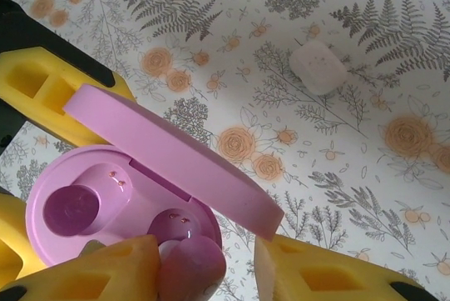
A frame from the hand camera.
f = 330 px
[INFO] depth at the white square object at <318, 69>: 13 inches
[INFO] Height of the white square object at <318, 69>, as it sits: 1 inch
